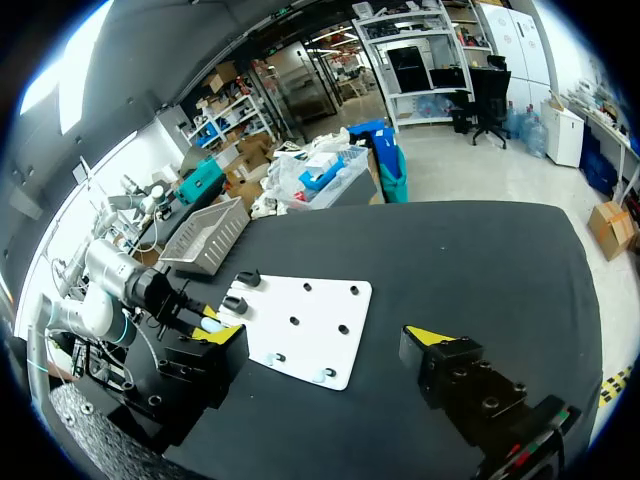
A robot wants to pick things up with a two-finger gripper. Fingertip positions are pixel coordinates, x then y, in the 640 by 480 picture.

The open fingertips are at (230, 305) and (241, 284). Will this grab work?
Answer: No

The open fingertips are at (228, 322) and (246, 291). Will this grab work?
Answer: Yes

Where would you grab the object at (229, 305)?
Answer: [[232, 324], [247, 291]]

